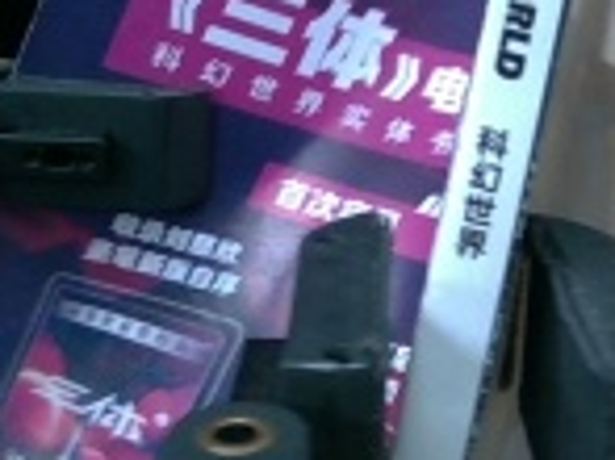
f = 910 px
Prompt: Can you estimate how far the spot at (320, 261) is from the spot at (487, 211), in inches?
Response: 0.8

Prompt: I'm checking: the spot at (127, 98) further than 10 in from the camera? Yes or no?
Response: No

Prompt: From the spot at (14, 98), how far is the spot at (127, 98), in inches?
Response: 0.8

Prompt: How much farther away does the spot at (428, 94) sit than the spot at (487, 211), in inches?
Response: 3.4

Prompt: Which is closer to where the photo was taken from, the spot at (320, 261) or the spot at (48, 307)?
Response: spot at (320, 261)

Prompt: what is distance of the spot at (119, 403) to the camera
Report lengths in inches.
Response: 7.2

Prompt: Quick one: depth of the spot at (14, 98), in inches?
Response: 6.9

